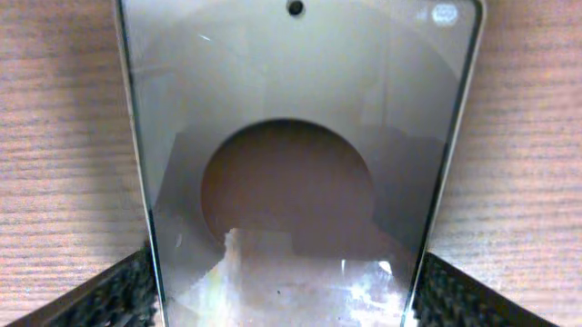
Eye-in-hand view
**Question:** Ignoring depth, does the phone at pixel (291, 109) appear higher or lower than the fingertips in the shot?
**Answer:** The phone at pixel (291, 109) is higher in the shot.

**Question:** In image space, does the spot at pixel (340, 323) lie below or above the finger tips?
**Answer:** In the shot, the spot at pixel (340, 323) is below the finger tips.

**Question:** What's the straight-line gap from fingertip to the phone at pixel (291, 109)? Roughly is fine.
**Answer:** Estimated at 0.05 meters.

